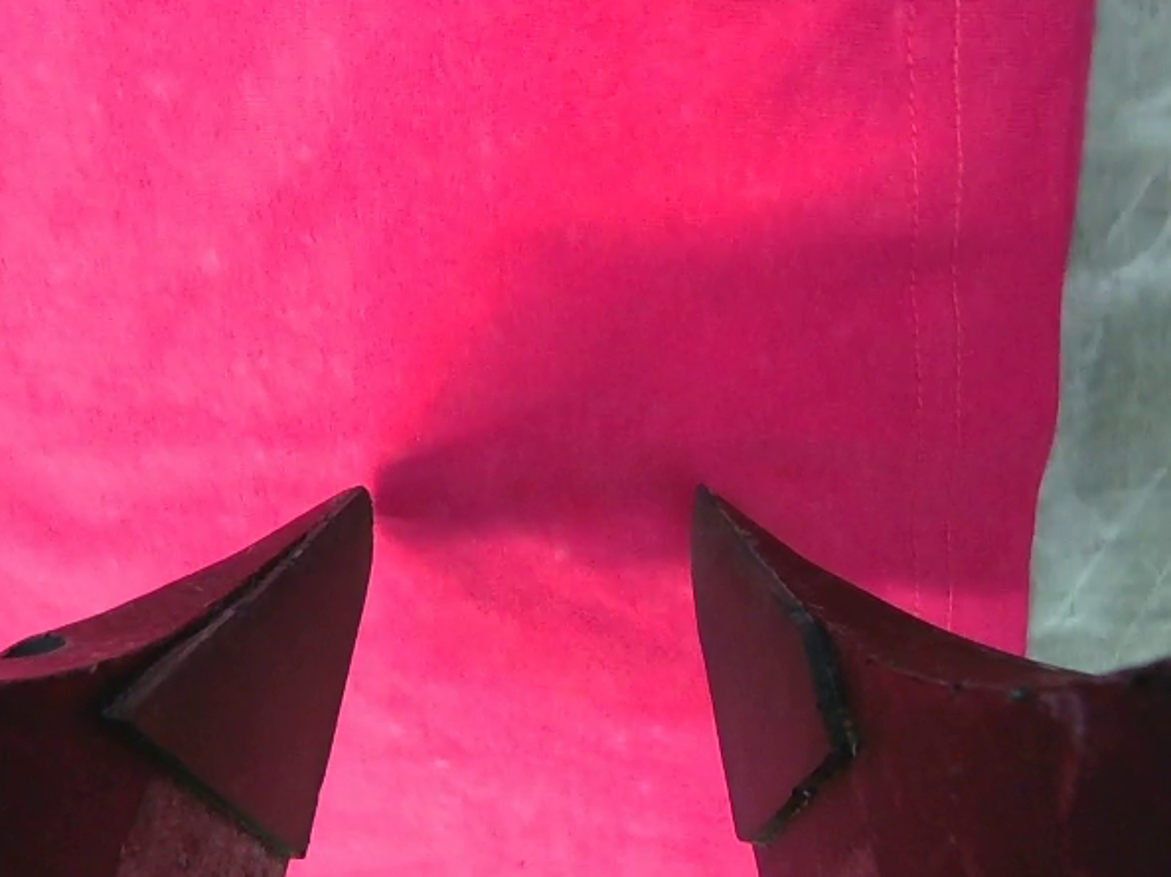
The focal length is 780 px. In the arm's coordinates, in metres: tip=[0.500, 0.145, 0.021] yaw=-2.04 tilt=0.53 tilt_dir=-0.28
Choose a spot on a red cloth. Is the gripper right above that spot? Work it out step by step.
Red cloth: at (536, 238)
Going straight down, the gripper lands at: (530, 499)
Offset right in the image ≈ 0.002 m
Offset up in the image ≈ 0.051 m
Image right, in the arm's axes = (cos(yaw), sin(yaw)) = (cos(-2.04), sin(-2.04)) = (-0.452, -0.892)
Image up, in the arm's axes = (-sin(yaw), cos(yaw)) = (0.892, -0.452)
Move = offset right × image right + offset up × image up = 0.002 × (-0.452, -0.892) + 0.051 × (0.892, -0.452) = (0.045, -0.025) m
New position = tip + move = (0.500, 0.145) + (0.045, -0.025) = (0.545, 0.120) m
Distance to move = √(0.045² + (-0.025)²) = 0.051 m
Lined up (within 0.02 m)? 0.051 ≥ 0.02, so no
